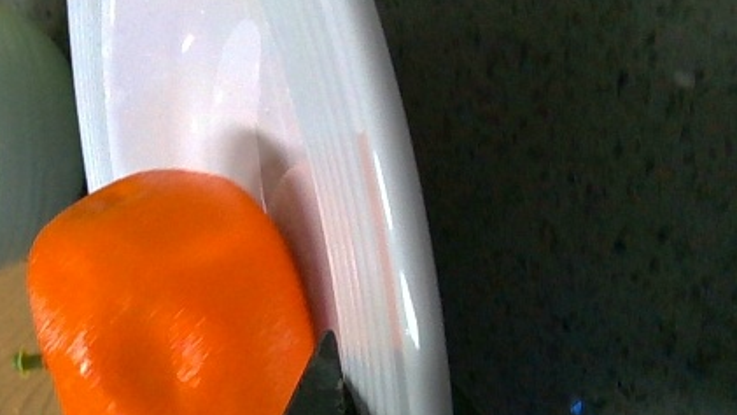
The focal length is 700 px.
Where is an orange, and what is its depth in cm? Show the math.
Position in the image: (168, 303)
Edge pixels: (50, 371), (300, 285)
Size in the image = sqrt((300 - 50)**2 + (371 - 285)**2) = 264 px
Actual size ~ 5.3 cm
Distance from the camera = focal length * actual size / size in the image = 700 * 5.3 / 264 = 14.1 cm
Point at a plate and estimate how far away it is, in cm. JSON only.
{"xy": [230, 55], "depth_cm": 16.3}
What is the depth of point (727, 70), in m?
0.122
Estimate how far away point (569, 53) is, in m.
0.144
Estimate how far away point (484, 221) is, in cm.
16.6
